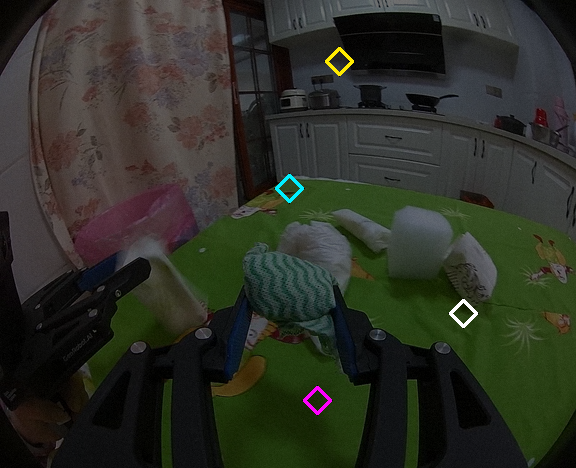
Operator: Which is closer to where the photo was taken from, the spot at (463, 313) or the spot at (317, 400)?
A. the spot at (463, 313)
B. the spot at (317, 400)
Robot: B
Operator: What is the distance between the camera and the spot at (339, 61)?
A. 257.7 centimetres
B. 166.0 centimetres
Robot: B
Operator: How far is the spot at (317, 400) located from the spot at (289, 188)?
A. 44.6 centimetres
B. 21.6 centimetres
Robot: A
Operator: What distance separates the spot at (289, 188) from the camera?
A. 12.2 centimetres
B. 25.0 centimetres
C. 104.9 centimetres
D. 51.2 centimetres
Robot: D
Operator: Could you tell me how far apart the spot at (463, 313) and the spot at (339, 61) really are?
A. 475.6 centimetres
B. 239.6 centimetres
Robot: B
